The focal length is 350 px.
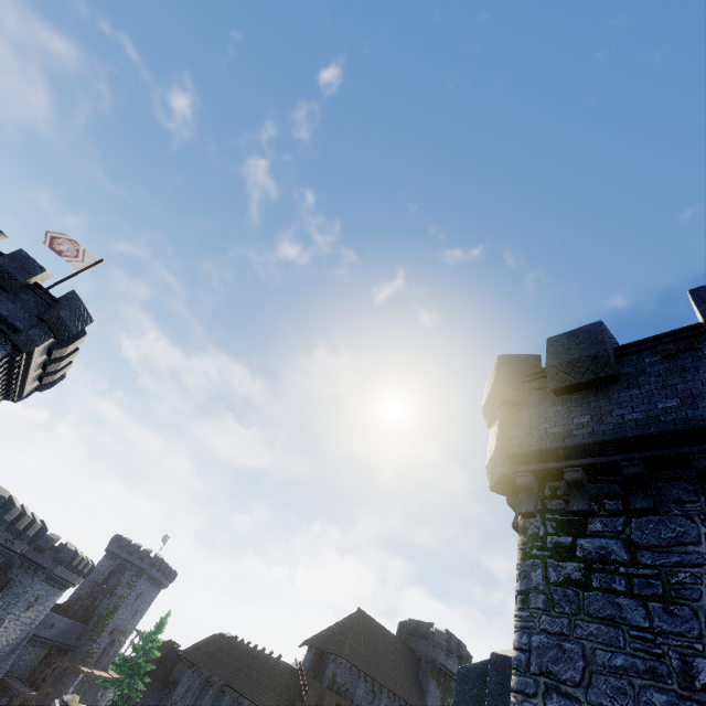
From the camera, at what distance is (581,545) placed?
6.39 m

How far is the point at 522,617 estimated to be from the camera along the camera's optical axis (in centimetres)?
627

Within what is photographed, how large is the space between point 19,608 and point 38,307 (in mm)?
47584

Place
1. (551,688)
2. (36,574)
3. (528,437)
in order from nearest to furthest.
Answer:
(551,688), (528,437), (36,574)

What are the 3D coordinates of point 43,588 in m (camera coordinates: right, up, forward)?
(-38.84, -29.56, 44.31)

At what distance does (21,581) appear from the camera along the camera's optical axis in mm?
42188

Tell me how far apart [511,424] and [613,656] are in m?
4.67

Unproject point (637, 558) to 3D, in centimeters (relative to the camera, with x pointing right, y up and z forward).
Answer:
(461, -334, 573)

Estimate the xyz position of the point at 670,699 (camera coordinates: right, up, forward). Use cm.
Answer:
(403, -440, 448)

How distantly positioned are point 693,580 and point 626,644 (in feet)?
4.42

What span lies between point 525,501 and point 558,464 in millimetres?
1056

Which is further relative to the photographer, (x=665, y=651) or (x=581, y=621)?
(x=581, y=621)

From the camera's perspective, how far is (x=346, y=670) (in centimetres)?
3653

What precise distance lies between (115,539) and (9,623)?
30652 mm

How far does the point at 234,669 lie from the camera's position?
109 feet

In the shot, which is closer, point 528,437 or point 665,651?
point 665,651

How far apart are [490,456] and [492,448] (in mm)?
200

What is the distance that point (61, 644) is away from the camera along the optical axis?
5503 cm

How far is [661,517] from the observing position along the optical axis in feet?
19.4

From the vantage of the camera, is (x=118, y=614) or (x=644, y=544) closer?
(x=644, y=544)

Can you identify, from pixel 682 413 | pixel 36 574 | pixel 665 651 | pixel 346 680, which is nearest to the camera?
pixel 665 651

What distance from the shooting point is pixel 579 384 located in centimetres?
818

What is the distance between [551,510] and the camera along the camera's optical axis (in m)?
7.22
